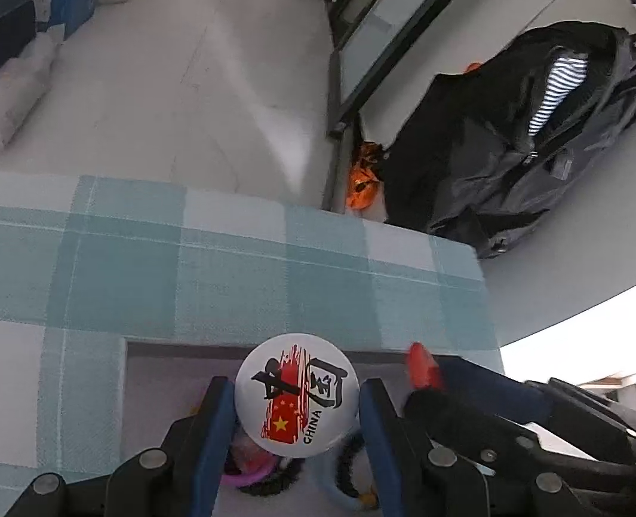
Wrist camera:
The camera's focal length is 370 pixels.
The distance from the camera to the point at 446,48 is 712 mm.
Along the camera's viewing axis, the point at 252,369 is 114 mm out.
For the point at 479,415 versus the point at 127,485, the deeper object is the point at 479,415.
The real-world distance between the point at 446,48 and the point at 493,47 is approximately 147 mm.
